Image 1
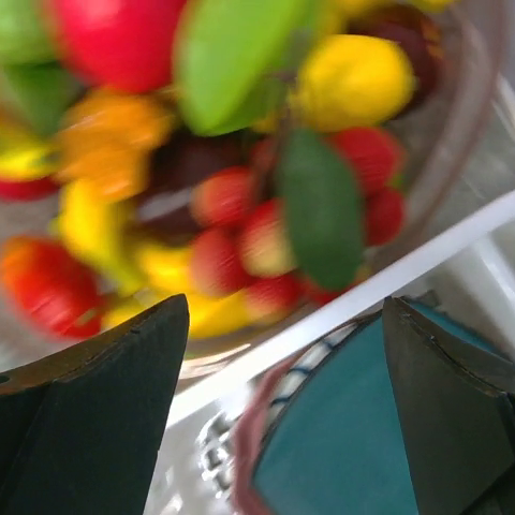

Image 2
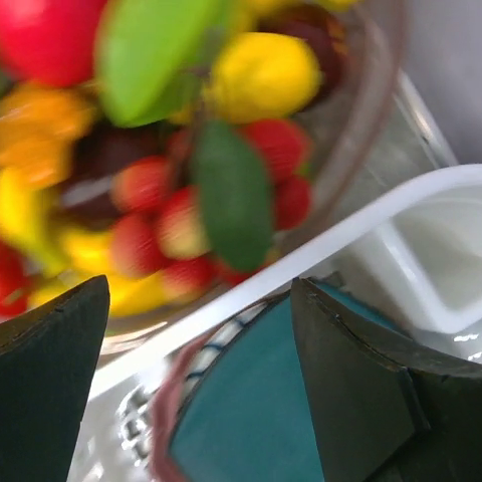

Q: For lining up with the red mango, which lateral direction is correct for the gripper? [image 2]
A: Left
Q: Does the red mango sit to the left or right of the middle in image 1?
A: Left
